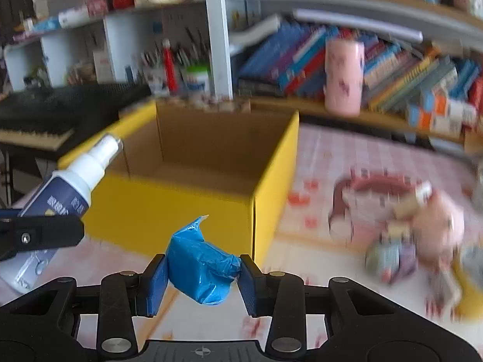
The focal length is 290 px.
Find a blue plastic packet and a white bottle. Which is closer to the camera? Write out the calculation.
Blue plastic packet: pixel (201, 271), depth ≈ 12.8 cm
White bottle: pixel (66, 192), depth ≈ 16.2 cm
Compare the depths: 12.8 < 16.2
Answer: blue plastic packet
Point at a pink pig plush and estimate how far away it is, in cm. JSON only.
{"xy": [438, 227], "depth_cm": 24.2}
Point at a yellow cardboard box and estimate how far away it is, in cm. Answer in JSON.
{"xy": [184, 164], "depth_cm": 50.5}
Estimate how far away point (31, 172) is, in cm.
146.3
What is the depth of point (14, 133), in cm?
77.7
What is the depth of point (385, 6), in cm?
45.6
